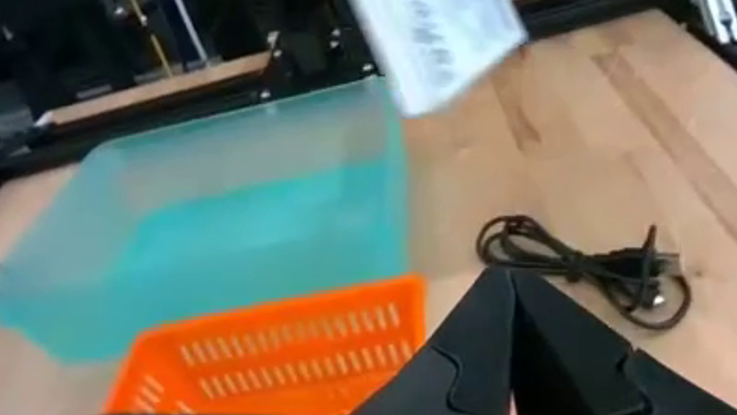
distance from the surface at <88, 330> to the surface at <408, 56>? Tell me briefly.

~10.8 inches

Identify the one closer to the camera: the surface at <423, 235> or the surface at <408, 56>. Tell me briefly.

The surface at <408, 56> sits closer.

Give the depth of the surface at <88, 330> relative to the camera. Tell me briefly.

Estimated at 15.2 inches.

